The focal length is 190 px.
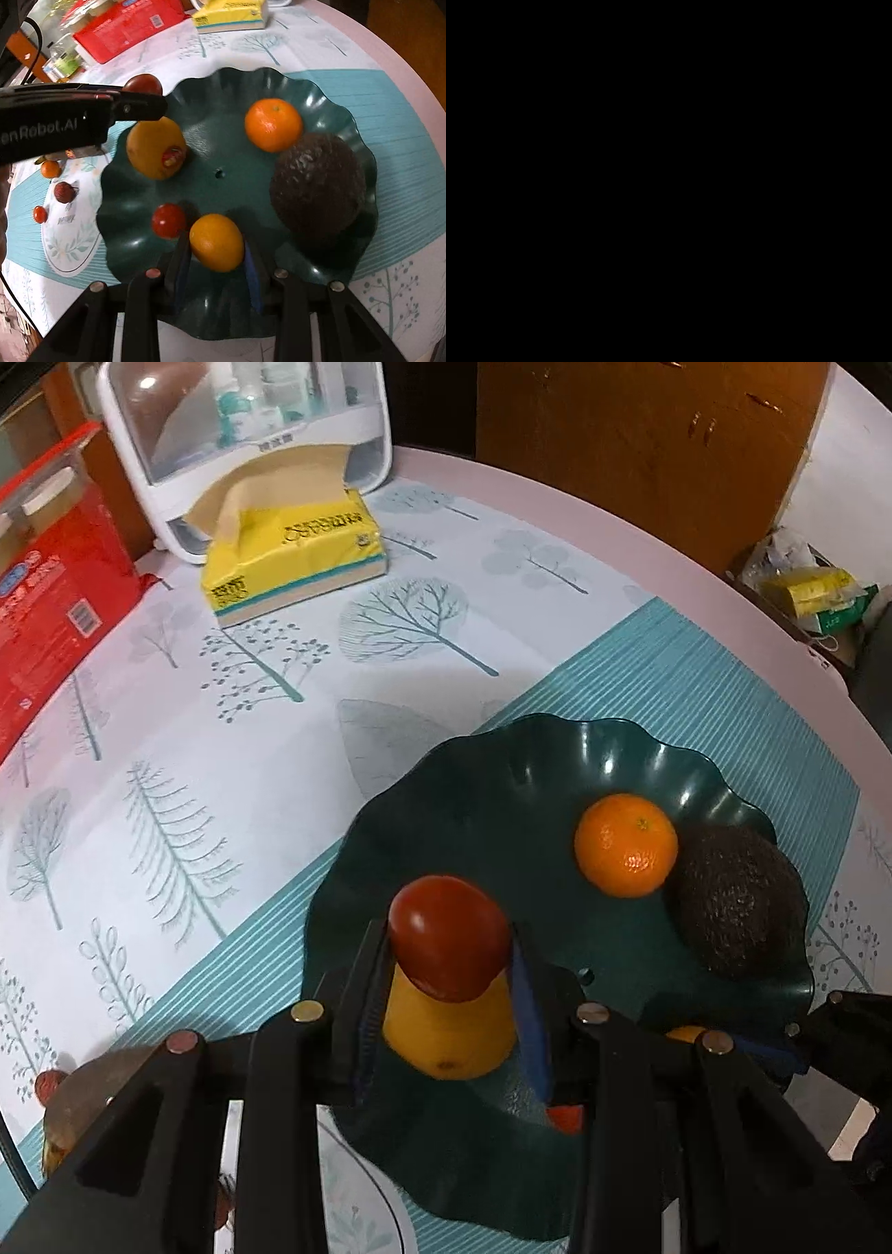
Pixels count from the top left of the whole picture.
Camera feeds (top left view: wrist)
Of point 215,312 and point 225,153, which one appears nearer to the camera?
point 215,312

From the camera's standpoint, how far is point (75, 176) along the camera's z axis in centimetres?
22.3

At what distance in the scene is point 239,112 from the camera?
0.18m

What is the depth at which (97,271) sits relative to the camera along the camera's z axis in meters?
0.16

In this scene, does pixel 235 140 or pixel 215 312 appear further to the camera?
pixel 235 140

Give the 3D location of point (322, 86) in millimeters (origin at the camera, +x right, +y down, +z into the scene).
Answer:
(116, -110, 179)

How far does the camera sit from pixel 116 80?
310 millimetres

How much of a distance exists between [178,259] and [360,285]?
0.13 meters

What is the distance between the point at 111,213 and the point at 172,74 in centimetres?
21.9

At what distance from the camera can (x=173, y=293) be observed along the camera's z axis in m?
0.07

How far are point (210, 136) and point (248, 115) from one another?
0.05m

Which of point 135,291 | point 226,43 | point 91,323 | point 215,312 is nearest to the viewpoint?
point 91,323

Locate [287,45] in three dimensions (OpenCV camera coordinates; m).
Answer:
(0.100, -0.208, 0.225)

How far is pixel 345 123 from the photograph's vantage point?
0.418 ft

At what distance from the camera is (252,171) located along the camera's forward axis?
0.495 feet

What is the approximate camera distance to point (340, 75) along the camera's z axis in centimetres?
18.0

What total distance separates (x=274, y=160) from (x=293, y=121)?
0.117ft

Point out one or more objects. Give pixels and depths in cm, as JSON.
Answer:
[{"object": "cherry tomato", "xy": [168, 221], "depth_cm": 12.8}, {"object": "small orange fruit", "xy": [216, 238], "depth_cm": 10.2}, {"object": "dark avocado", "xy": [319, 188], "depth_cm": 8.8}, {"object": "dark green wavy bowl", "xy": [313, 103], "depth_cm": 14.8}, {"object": "mandarin", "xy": [273, 124], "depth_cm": 12.9}, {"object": "yellow fruit", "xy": [152, 151], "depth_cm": 13.7}]
